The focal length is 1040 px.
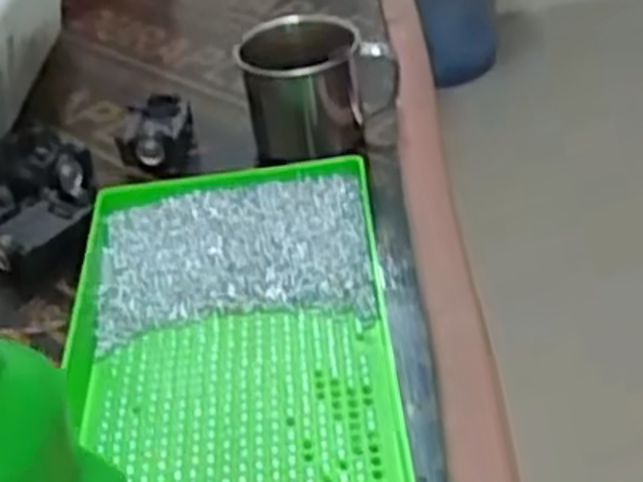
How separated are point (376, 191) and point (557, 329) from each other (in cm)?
133.9

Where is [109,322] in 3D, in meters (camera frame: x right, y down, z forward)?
(-0.105, 0.040, 0.521)

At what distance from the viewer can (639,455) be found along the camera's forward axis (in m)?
1.755

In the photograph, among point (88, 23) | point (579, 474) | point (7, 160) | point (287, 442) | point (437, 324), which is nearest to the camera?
point (287, 442)

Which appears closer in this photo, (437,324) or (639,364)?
(437,324)

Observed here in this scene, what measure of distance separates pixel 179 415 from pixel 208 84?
0.354 m

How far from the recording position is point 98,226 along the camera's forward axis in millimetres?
572

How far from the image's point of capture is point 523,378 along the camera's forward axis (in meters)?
1.821

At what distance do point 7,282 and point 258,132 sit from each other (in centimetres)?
19.2

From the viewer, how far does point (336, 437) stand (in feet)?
1.469

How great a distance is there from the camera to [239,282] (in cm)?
52.9

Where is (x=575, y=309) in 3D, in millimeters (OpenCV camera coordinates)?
(468, 127, 1918)

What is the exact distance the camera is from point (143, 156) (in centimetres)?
66.0

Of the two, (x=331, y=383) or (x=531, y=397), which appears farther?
(x=531, y=397)

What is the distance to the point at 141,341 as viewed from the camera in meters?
0.513

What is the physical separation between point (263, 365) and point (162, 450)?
0.063 meters

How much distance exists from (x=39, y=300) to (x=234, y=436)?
172 millimetres

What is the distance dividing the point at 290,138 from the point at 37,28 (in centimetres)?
24.2

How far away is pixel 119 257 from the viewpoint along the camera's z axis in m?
0.553

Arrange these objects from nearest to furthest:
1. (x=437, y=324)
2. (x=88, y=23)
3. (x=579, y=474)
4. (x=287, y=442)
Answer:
1. (x=287, y=442)
2. (x=437, y=324)
3. (x=88, y=23)
4. (x=579, y=474)

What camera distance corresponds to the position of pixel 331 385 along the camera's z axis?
476mm

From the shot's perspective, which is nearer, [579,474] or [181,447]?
[181,447]

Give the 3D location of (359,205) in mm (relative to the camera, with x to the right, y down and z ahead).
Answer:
(20, -19, 563)
